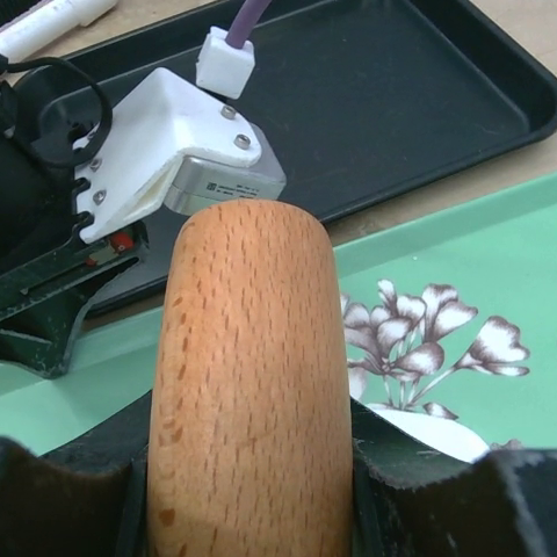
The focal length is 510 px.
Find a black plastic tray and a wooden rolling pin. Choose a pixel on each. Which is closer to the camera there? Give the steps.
Black plastic tray: pixel (397, 93), depth ≈ 35.3 cm
Wooden rolling pin: pixel (250, 432), depth ≈ 7.0 cm
Comparison: 7.0 < 35.3
Closer to the camera: wooden rolling pin
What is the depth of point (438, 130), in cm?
33.1
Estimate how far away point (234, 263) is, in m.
0.084
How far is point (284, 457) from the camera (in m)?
0.069
